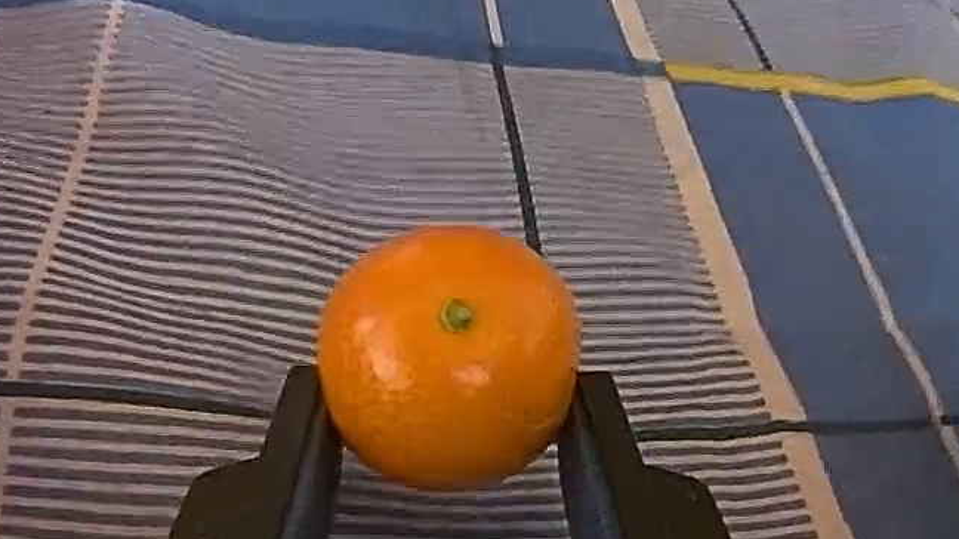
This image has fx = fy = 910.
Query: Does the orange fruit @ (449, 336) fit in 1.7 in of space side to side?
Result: yes
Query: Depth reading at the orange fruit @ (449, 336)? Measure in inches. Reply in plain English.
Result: 3.9 in.
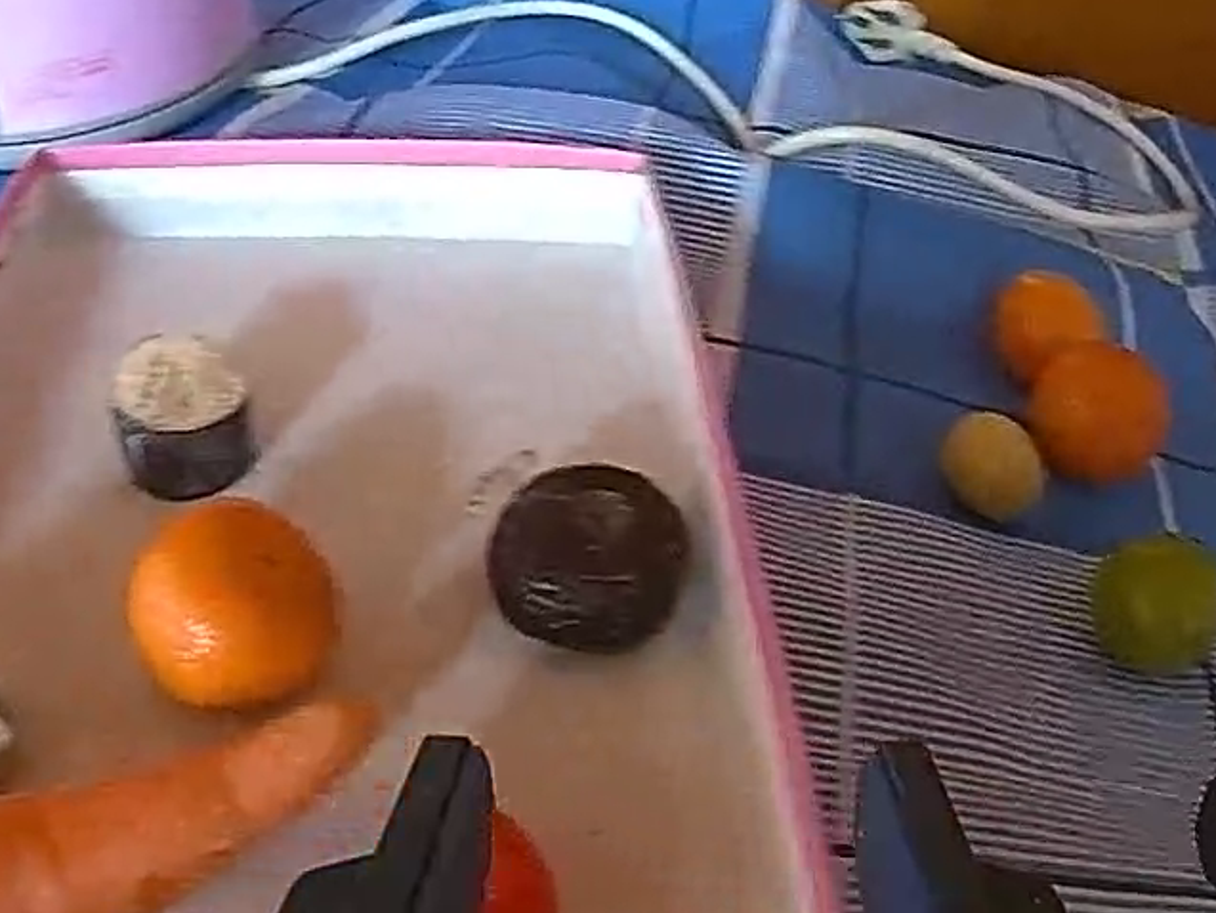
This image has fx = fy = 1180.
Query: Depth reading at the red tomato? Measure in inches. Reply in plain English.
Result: 6.9 in.
